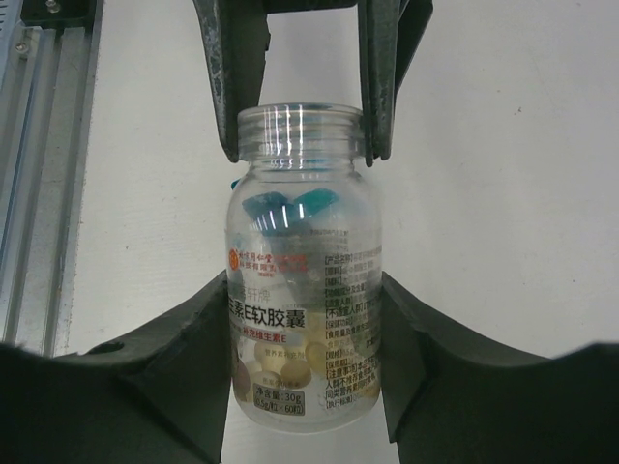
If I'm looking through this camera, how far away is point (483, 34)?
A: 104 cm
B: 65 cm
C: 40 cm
C
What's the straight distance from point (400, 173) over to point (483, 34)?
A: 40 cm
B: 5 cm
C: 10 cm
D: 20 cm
D
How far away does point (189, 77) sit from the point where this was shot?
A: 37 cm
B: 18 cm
A
